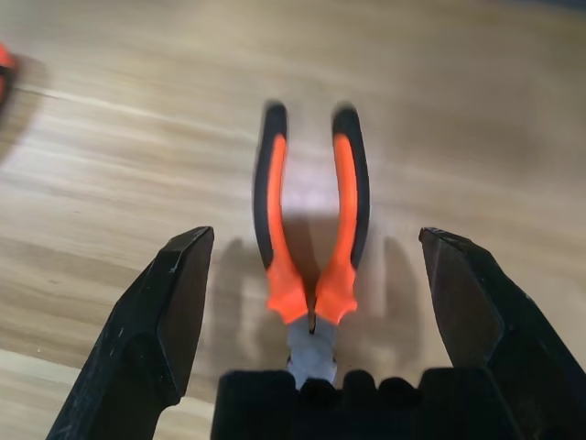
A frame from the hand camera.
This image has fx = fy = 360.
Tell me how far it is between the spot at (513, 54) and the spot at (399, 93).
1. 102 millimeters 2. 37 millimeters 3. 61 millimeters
3
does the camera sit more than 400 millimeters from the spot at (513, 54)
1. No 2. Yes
1
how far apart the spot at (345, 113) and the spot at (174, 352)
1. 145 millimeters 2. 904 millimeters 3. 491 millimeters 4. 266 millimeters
1
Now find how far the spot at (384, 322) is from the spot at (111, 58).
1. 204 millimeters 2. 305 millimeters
1
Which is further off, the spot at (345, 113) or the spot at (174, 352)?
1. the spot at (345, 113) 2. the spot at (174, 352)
1
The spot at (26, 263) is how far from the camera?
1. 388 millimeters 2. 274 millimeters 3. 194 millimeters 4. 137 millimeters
3
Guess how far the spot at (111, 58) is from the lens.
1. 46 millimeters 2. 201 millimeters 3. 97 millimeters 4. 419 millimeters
2
